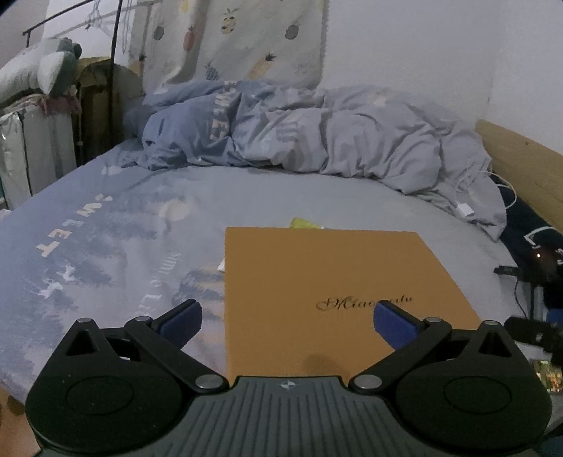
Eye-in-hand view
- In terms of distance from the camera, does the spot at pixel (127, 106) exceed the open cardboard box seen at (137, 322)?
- I can't tell, because I don't see any open cardboard box.
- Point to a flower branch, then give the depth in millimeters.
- I can't find the flower branch in this picture.
